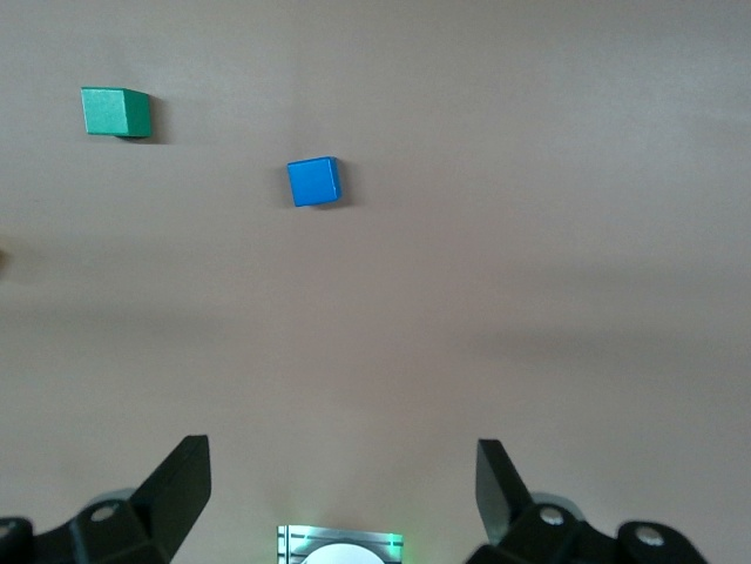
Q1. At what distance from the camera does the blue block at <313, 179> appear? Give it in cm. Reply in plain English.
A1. About 51.3 centimeters from the camera.

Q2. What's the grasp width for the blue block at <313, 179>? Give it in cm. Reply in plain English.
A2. Around 5.5 centimeters across.

